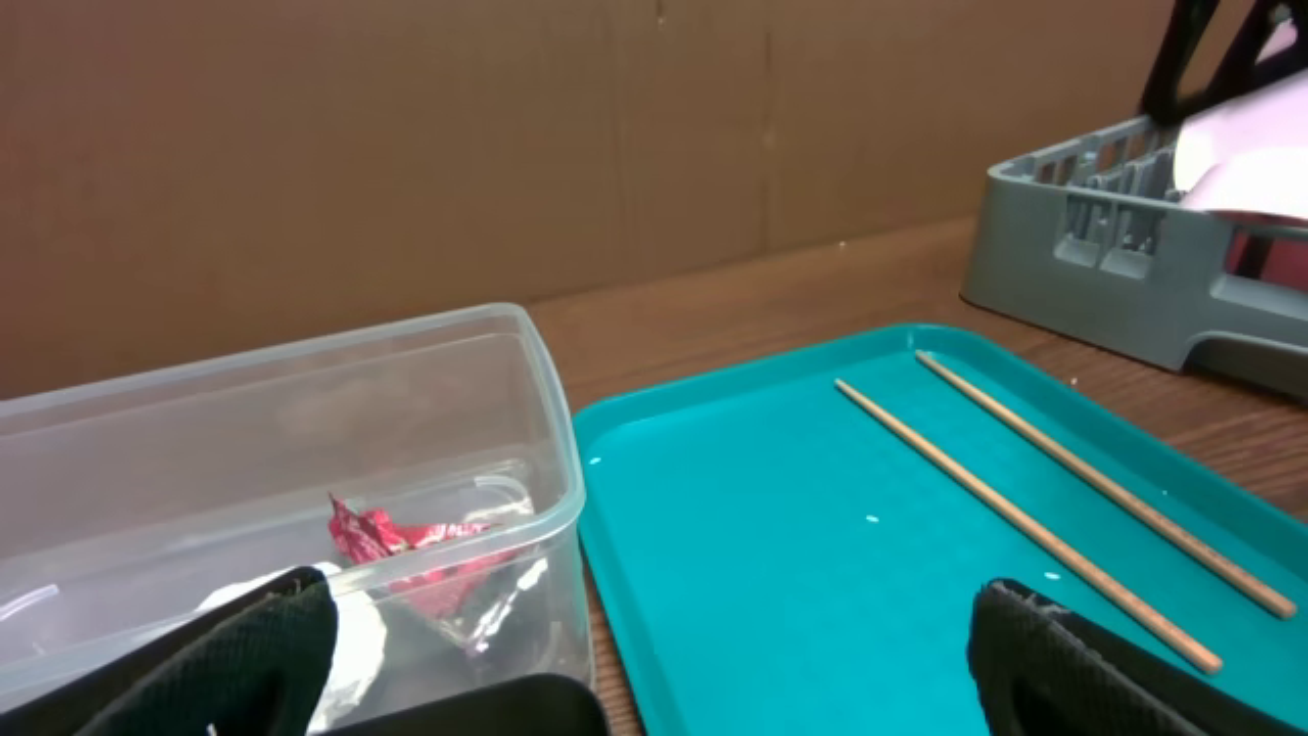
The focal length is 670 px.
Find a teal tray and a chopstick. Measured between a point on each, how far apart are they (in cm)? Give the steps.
Teal tray: pixel (791, 553), depth ≈ 32.6 cm
Chopstick: pixel (1178, 640), depth ≈ 26.3 cm
Offset across the image ≈ 14.3 cm
Depth offset = 32.6 − 26.3 = 6.3 cm
Total distance = √(offset across the image² + depth offset²) = √(14.3² + 6.3²) = 15.6 cm
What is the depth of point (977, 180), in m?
0.708
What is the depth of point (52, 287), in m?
0.494
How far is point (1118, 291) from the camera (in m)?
0.448
